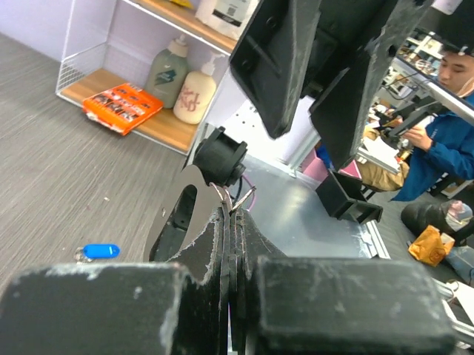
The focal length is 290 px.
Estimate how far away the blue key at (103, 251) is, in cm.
37.9
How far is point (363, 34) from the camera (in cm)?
19.0
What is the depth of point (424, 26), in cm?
79.8
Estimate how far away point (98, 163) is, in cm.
52.2
